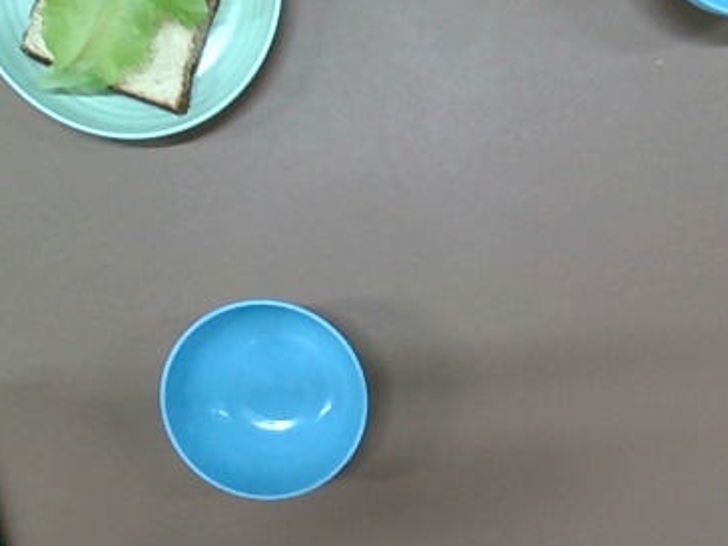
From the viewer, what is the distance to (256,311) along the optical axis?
52.0cm

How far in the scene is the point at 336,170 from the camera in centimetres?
54.7

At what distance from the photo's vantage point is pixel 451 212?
544 mm

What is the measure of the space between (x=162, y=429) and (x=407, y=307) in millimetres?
200

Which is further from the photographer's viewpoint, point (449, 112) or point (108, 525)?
point (108, 525)

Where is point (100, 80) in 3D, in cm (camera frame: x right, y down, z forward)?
(-16.7, -12.2, 53.1)

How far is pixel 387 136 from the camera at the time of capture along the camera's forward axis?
1.780 ft

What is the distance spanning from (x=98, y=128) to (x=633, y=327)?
38.8 centimetres

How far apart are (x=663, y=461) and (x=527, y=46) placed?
31.4 cm

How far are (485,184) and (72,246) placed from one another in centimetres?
29.0

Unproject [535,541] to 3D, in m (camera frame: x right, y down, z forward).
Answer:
(0.130, 0.203, 0.560)

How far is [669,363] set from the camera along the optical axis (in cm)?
54.2

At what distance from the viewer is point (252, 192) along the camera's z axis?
552 millimetres

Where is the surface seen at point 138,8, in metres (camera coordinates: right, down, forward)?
(-0.138, -0.162, 0.515)

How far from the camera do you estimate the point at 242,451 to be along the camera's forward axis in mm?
538

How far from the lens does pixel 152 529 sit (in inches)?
22.82

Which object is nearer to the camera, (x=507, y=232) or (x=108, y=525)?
(x=507, y=232)

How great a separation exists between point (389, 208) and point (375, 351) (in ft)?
0.34

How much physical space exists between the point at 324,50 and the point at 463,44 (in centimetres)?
9.4

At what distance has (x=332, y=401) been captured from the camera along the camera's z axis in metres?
0.54
